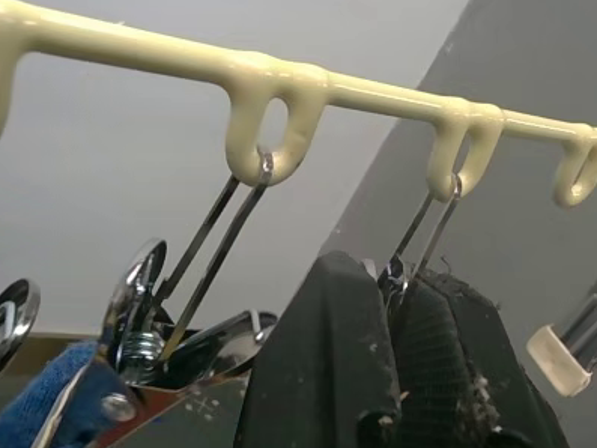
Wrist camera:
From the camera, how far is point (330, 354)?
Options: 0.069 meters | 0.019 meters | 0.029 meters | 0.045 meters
0.069 meters
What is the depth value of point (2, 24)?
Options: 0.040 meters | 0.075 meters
0.075 meters
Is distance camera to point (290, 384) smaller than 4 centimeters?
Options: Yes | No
No
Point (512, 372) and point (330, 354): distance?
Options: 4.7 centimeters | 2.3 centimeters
2.3 centimeters
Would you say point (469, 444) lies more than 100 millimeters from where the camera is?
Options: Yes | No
No
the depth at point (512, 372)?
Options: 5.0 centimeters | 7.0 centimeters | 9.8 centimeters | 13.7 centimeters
7.0 centimeters
